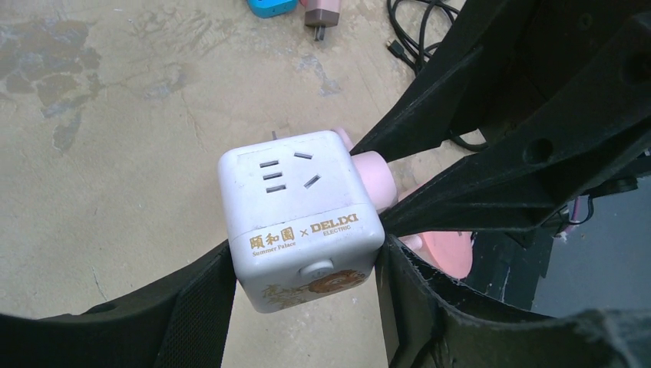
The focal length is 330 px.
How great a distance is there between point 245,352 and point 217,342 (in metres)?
0.174

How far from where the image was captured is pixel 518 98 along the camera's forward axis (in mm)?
149

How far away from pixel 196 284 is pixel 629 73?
130mm

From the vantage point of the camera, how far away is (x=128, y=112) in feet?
0.890

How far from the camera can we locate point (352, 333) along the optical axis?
30.5cm

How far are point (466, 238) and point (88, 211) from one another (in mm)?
371

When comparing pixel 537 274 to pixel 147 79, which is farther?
pixel 537 274

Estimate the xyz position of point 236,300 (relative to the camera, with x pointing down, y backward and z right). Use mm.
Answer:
(93, -269, -78)

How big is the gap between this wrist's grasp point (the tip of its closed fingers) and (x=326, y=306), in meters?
0.175

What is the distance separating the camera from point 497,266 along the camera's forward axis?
1.314 ft

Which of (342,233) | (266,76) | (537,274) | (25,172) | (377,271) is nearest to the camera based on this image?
(342,233)

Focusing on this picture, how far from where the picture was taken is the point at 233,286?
0.131 m

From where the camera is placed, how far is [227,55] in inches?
12.82

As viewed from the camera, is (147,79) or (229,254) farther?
(147,79)

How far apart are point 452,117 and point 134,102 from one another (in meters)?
0.255

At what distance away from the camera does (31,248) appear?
0.221 m

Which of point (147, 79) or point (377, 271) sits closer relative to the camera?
point (377, 271)

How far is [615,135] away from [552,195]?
38 mm

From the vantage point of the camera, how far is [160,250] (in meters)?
0.255

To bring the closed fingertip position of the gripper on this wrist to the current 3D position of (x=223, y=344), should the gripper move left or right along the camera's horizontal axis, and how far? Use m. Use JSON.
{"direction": "left", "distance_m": 0.030}

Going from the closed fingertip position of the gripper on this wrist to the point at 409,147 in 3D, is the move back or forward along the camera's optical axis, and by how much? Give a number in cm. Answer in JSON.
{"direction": "forward", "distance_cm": 2.6}

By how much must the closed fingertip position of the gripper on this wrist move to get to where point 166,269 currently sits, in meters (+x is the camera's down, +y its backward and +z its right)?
(0.040, -0.105, -0.118)

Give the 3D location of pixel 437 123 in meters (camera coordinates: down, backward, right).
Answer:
(-0.032, -0.165, 0.053)

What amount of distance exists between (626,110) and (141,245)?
0.933ft

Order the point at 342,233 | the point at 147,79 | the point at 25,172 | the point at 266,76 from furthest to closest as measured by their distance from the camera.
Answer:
the point at 266,76, the point at 147,79, the point at 25,172, the point at 342,233

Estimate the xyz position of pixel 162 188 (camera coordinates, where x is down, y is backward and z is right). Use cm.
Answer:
(0.2, -26.7, -13.7)

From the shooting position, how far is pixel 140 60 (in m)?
0.287
